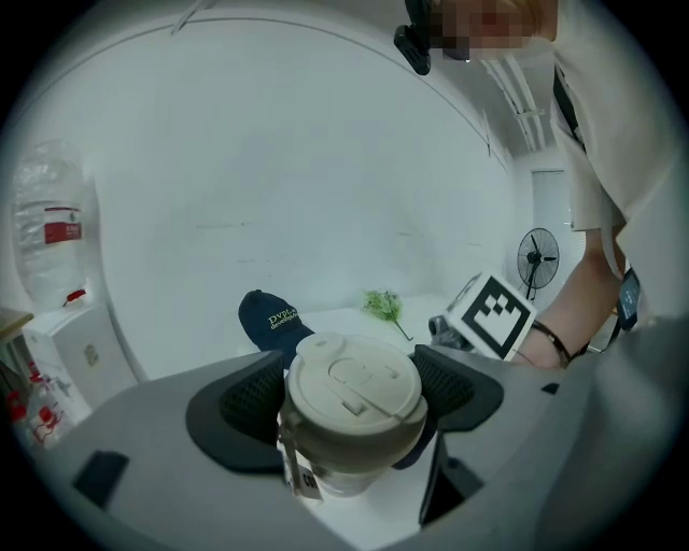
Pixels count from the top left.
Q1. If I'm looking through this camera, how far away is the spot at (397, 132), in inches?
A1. That's 24.3 in.

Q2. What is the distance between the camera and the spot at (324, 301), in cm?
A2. The spot at (324, 301) sits about 61.1 cm away.

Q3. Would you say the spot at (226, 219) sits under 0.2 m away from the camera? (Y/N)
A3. N

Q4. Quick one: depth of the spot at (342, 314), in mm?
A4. I'd estimate 575 mm.

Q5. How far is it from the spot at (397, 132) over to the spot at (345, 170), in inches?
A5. Straight line: 15.1 in.

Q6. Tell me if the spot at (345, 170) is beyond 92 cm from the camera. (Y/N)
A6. N

